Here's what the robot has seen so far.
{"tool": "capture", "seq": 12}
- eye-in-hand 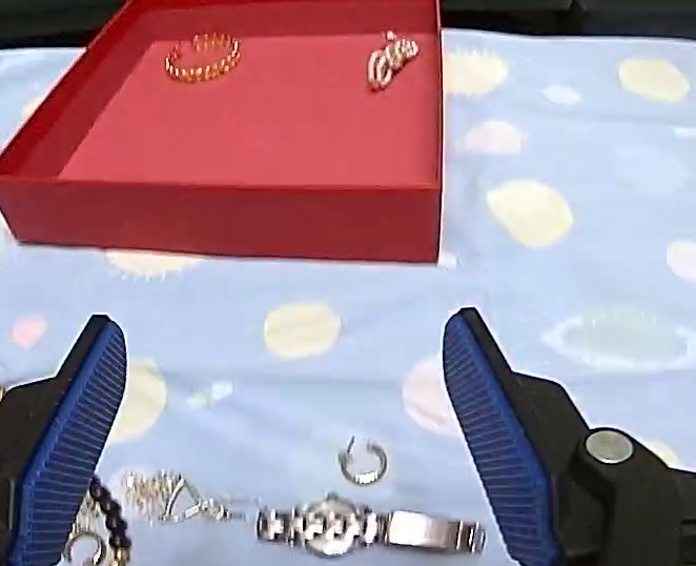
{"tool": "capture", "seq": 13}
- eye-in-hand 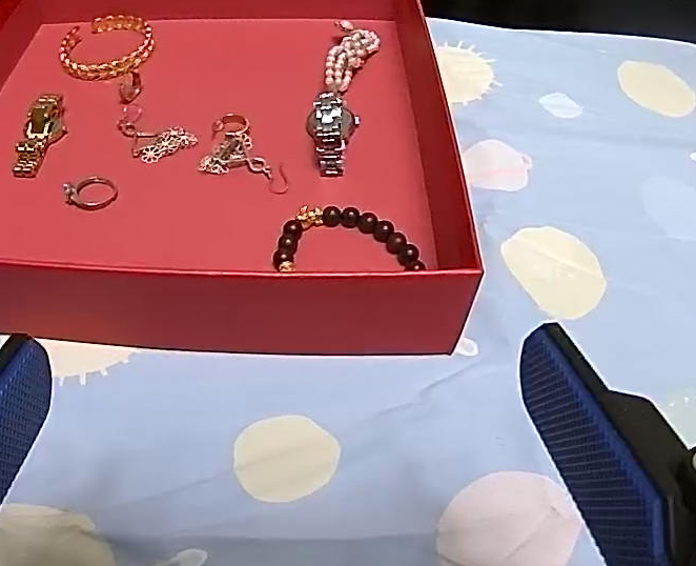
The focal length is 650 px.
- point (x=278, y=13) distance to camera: 36.5 cm
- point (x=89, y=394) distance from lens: 21.7 cm
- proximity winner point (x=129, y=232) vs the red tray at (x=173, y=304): the red tray at (x=173, y=304)
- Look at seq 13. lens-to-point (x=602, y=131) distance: 31.6 cm
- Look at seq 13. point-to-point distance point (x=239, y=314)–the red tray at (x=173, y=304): 2.2 cm
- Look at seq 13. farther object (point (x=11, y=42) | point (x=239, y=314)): point (x=11, y=42)
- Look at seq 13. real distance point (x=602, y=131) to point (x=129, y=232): 24.0 cm
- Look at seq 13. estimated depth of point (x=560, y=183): 29.1 cm
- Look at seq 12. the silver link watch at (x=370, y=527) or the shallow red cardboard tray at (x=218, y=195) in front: the silver link watch
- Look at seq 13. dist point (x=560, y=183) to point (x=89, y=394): 22.2 cm
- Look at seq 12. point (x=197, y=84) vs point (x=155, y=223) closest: point (x=155, y=223)
